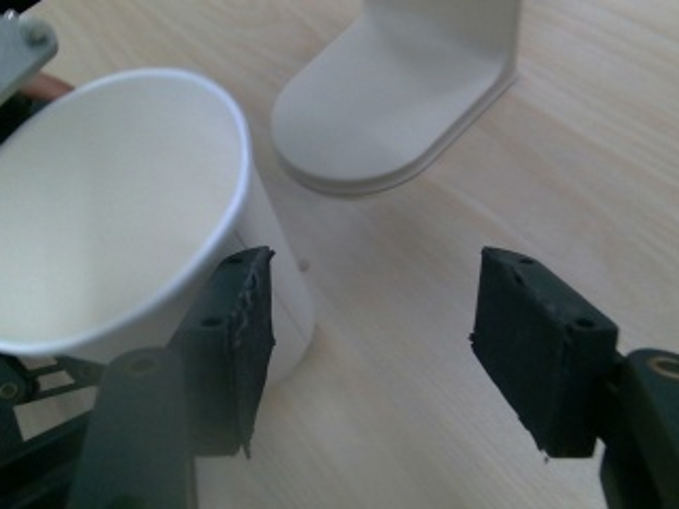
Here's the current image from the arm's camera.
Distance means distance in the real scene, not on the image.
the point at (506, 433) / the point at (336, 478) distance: 2.6 inches.
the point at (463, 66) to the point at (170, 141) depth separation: 4.2 inches.
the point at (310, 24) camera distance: 12.5 inches.
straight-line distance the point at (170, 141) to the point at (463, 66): 6.8 inches.
